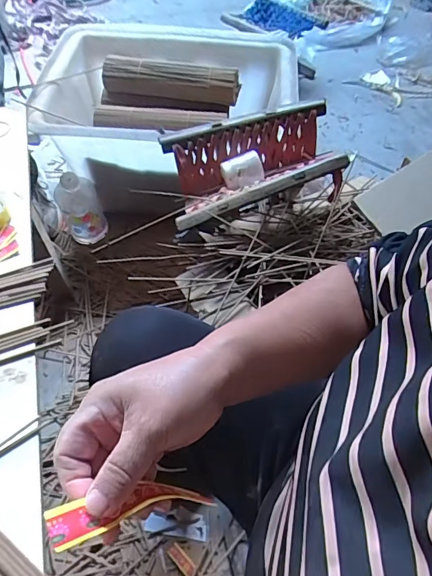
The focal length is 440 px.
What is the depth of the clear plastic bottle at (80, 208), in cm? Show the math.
Edge pixels: (67, 171), (94, 244)
Real size: about 18.8 cm
Size in pixels = sqrt((94 - 67)^2 + (244 - 171)^2) = 78 px
Depth = focal length * real size / size in pixels = 440 * 18.8 / 78 = 106.1 cm
